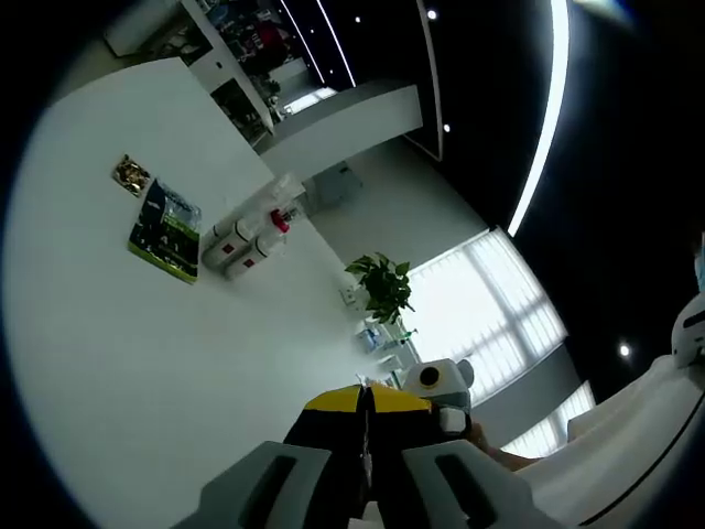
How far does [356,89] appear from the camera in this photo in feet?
7.37

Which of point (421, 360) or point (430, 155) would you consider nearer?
point (421, 360)

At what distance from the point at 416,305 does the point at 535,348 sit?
1.57 m

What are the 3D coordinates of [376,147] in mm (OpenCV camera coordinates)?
(226, -2262, 3528)

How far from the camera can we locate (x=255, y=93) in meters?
1.84

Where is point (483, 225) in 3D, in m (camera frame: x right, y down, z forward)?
(1.561, -0.701, 2.688)

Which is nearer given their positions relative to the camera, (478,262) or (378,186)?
(478,262)

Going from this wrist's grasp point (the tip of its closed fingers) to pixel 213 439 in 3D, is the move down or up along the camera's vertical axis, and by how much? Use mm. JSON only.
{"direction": "down", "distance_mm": 113}

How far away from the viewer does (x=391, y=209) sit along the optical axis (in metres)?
3.03

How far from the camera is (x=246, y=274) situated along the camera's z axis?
405 mm

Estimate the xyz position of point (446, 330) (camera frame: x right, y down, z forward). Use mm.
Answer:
(925, 560, 2418)

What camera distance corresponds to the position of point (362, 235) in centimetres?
298.8

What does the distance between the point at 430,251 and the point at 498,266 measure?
0.89 metres

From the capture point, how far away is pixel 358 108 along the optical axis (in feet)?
7.05

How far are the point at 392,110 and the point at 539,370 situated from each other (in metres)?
3.55

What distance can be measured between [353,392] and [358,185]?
11.210 feet

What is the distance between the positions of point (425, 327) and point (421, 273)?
0.64 metres

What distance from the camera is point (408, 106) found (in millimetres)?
2285

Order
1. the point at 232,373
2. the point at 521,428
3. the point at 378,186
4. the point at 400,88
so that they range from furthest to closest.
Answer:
the point at 378,186
the point at 400,88
the point at 521,428
the point at 232,373

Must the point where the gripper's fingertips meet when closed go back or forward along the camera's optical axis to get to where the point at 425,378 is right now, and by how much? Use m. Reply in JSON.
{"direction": "forward", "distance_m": 0.109}

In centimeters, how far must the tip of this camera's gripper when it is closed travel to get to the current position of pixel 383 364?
120.6

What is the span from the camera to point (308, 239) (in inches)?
43.41

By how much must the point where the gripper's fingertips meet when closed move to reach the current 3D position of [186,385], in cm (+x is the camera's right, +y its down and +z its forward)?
(-17.9, 5.9, 4.6)

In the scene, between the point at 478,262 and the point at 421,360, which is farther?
the point at 478,262

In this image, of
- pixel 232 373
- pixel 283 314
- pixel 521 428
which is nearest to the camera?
pixel 232 373

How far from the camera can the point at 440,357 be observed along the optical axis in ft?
7.65

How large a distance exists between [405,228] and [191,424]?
2.95 metres
